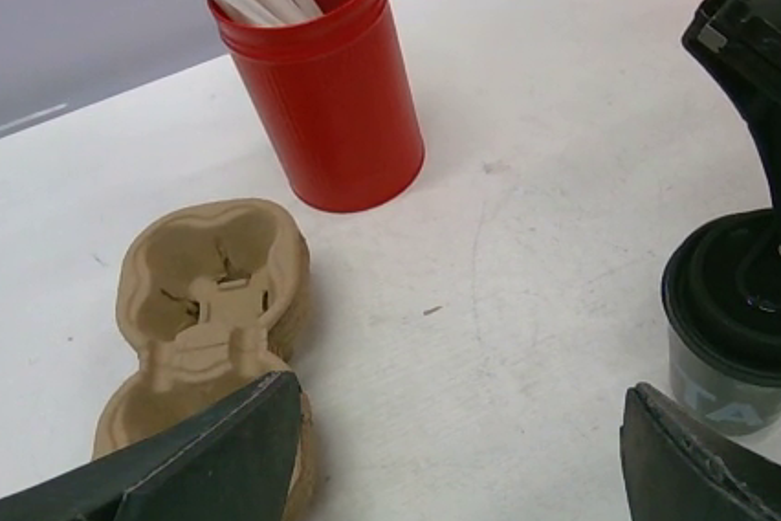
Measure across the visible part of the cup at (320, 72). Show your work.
Physical span: about 9.8 cm
Edge pixels: (252, 100), (397, 42)
Span in pixels = sqrt((397 - 252)^2 + (100 - 42)^2) = 156 px
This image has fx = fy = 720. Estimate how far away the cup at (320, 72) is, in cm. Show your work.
Distance = focal length * physical span / span in pixels = 720 * 9.8 / 156 = 45.2 cm
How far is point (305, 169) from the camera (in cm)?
49.1
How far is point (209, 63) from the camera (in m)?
0.643
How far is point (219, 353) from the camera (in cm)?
38.3
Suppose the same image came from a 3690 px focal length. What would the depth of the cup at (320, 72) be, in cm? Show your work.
Distance = focal length * physical span / span in pixels = 3690 * 9.8 / 156 = 231.8 cm
